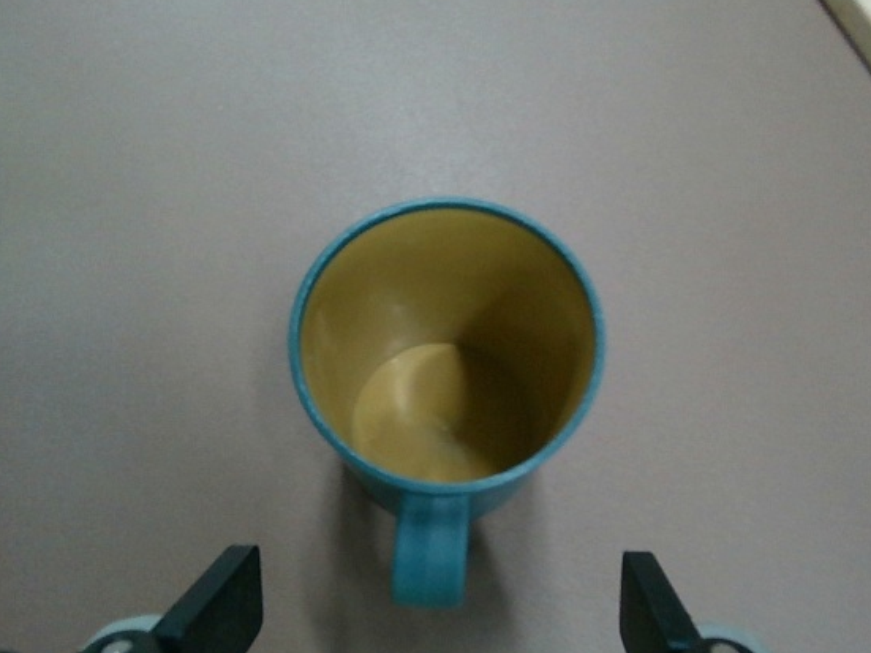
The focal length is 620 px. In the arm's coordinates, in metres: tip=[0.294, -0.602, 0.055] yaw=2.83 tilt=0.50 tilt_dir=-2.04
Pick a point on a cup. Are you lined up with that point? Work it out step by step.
Cup: pixel (446, 323)
Going straight down, the gripper lands at: (442, 584)
Gap right in the picture ≈ 0.002 m
Gap up in the picture ≈ 0.098 m
Picture right, in the arm's axes = (cos(yaw), sin(yaw)) = (cos(2.83), sin(2.83)) = (-0.952, 0.307)
Picture up, in the arm's axes = (-sin(yaw), cos(yaw)) = (-0.307, -0.952)
Move = gap right · picture right + gap up · picture up = 0.002 · (-0.952, 0.307) + 0.098 · (-0.307, -0.952) = (-0.032, -0.093) m
Goal = tip + move = (0.294, -0.602) + (-0.032, -0.093) = (0.262, -0.695) m
Length of the move = √((-0.032)² + (-0.093)²) = 0.098 m
Lined up (within 0.02 m)? 0.098 ≥ 0.02, so no
